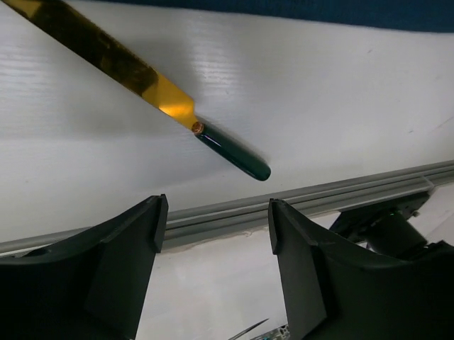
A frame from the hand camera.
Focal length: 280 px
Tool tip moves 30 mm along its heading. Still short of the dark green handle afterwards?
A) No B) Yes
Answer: B
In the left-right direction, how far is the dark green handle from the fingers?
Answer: Right 5 mm
